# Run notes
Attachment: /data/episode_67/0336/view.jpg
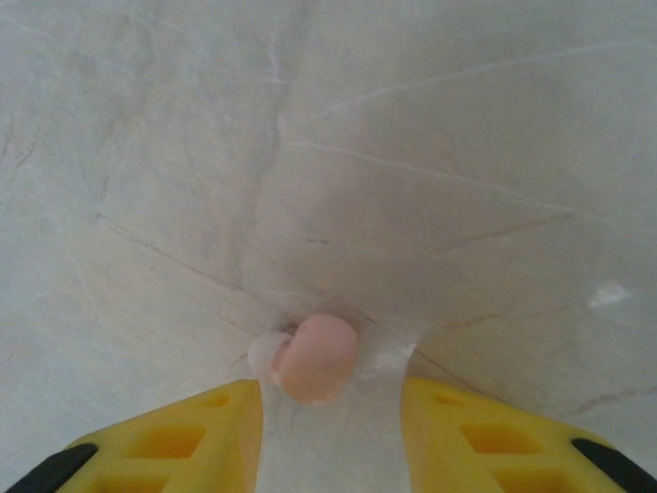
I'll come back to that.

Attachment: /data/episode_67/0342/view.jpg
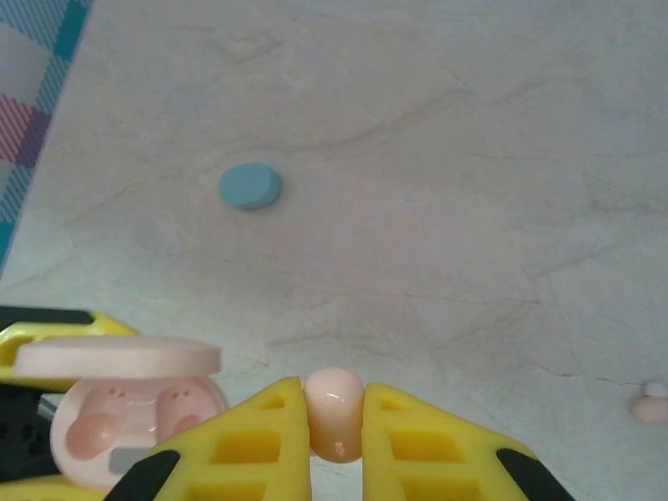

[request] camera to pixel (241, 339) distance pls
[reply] approx. 40 centimeters
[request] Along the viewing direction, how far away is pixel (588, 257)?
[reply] approx. 30 centimeters
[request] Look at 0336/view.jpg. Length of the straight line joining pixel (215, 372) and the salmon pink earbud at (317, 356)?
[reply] approx. 4 centimeters
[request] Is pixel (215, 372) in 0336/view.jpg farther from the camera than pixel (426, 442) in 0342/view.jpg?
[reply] yes
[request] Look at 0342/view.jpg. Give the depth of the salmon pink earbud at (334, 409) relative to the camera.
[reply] approx. 8 centimeters
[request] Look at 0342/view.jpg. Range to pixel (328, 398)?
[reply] approx. 8 centimeters
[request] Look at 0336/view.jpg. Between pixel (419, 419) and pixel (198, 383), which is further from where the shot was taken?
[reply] pixel (198, 383)
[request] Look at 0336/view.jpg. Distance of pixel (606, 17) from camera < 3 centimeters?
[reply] no
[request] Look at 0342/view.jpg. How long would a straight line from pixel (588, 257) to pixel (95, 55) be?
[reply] approx. 62 centimeters
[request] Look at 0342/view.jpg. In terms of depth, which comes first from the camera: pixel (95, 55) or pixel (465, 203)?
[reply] pixel (465, 203)
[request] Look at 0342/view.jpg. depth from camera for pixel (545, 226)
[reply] approx. 31 centimeters
